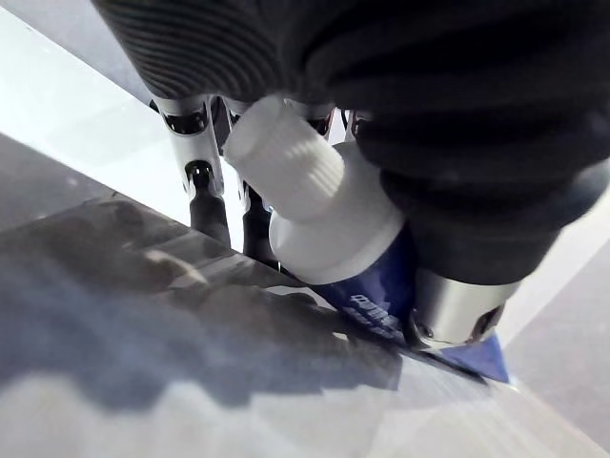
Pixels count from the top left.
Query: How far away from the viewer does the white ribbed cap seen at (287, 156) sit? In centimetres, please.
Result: 6.2 centimetres.
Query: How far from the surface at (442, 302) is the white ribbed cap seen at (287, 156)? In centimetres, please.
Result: 4.9 centimetres.
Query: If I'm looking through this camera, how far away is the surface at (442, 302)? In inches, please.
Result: 2.7 inches.
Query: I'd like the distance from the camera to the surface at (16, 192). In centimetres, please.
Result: 8.0 centimetres.
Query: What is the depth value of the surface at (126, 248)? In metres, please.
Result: 0.088 metres.
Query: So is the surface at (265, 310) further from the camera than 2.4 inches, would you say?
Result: Yep.
